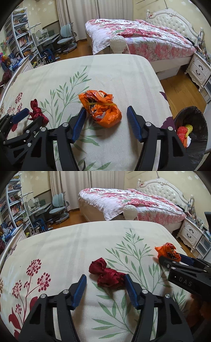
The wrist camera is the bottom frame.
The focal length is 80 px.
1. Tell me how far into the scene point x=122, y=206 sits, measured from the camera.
In this image, the depth of point x=122, y=206 is roughly 439 mm.
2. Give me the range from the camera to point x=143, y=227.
Seen from the camera, point x=143, y=227 lies at a depth of 240 mm.
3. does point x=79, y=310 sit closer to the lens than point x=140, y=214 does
Yes.
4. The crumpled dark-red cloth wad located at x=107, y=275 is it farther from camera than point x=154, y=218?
No.
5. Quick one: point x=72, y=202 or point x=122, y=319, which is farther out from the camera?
Of point x=122, y=319 and point x=72, y=202, the more distant from the viewpoint is point x=72, y=202.
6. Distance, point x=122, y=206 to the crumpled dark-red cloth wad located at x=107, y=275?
A straight line from point x=122, y=206 to the crumpled dark-red cloth wad located at x=107, y=275 would be 480 mm long.
